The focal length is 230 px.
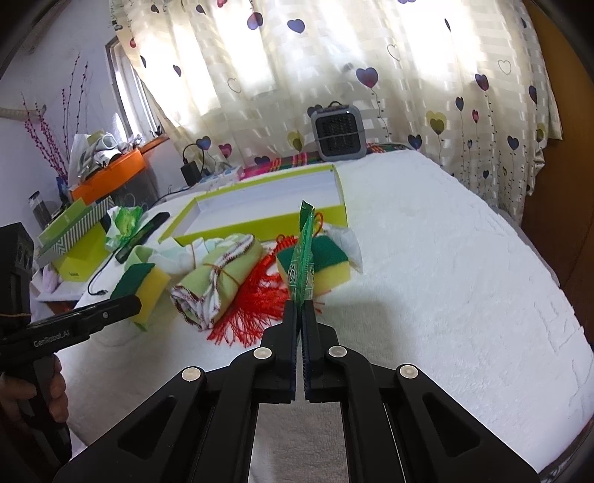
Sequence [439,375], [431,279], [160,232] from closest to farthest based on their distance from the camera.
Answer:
[439,375], [431,279], [160,232]

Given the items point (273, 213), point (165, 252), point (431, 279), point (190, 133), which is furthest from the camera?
point (190, 133)

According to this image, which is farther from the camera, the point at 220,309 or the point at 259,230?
the point at 259,230

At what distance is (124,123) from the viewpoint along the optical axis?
55.5cm

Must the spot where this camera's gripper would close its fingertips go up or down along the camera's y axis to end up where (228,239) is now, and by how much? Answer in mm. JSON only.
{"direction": "up", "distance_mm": 47}

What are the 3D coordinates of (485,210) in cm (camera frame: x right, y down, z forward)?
(26.1, -5.3, 22.9)

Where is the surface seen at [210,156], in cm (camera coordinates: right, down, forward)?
(-26.2, -28.5, 63.0)

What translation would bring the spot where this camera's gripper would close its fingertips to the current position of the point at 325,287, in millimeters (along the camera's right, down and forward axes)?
(25, -3, 71)

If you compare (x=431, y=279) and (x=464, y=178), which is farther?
(x=464, y=178)

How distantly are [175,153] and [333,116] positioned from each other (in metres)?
0.53

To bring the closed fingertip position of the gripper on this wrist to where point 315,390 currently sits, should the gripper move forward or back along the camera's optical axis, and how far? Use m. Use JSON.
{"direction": "back", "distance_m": 0.064}

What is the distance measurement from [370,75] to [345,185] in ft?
1.31

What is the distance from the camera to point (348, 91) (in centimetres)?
51.2

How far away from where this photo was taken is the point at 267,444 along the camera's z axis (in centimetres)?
10.8

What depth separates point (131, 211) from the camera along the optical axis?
502mm

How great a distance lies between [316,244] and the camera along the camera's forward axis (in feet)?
0.71

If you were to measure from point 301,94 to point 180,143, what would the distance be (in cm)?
40.1

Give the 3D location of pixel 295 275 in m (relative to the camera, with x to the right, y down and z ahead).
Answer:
(0.000, 0.014, 0.125)

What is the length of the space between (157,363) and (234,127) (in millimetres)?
621

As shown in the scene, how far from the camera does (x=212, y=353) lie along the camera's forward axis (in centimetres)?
17.7

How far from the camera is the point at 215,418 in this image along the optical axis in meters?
0.05

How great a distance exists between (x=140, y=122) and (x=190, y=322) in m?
0.89

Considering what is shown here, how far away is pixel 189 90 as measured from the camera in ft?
1.69

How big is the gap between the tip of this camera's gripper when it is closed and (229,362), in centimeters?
8.8

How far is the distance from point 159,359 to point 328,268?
0.19 metres

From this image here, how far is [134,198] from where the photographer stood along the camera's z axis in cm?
61.6

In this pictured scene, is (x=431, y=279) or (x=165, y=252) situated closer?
(x=431, y=279)
